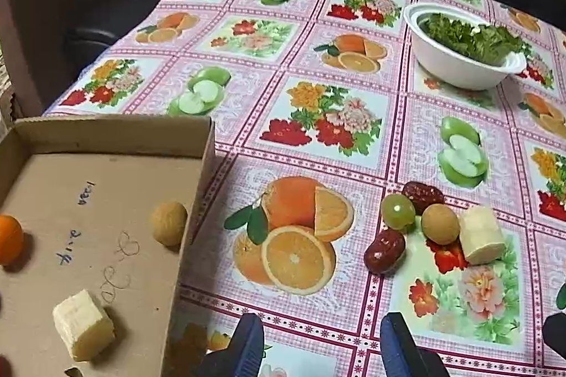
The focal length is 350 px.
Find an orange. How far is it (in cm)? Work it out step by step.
Position in the image: (299, 263)
Edge pixels: (266, 239), (328, 282)
Apparent size = √((328 - 266)² + (282 - 239)²) = 75 px
Actual size ≈ 4.8 cm
Depth = focal length × actual size / apparent size = 350 × 4.8 / 75 = 22.4 cm
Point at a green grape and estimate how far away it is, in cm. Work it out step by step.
Position in the image: (398, 211)
Edge pixels: (394, 193), (401, 230)
Apparent size = √((401 - 394)² + (230 - 193)²) = 38 px
Actual size ≈ 2.5 cm
Depth = focal length × actual size / apparent size = 350 × 2.5 / 38 = 23.0 cm
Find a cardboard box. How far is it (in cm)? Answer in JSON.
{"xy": [94, 178], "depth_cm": 22.4}
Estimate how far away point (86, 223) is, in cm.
20.2
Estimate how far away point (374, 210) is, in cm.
24.1
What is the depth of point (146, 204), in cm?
21.8
